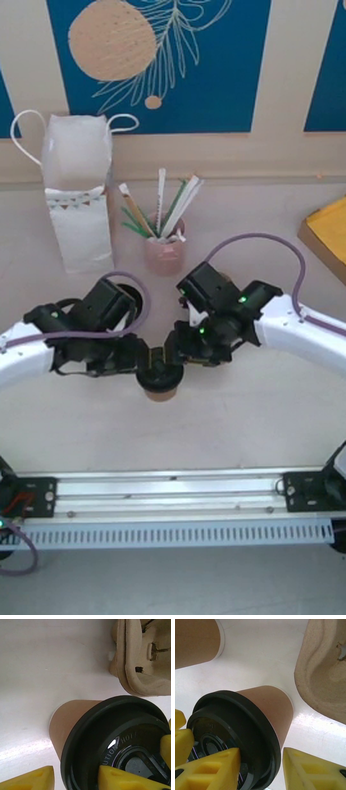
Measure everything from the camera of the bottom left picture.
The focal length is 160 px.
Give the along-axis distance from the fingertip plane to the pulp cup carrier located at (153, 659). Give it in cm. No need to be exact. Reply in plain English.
Along the tool axis, the pulp cup carrier located at (153, 659) sits beyond the tool tip by 15 cm.
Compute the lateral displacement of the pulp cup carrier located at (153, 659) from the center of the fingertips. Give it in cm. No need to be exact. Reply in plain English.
Centering the tool tip on the pulp cup carrier located at (153, 659) calls for a sideways translation of 10 cm right.
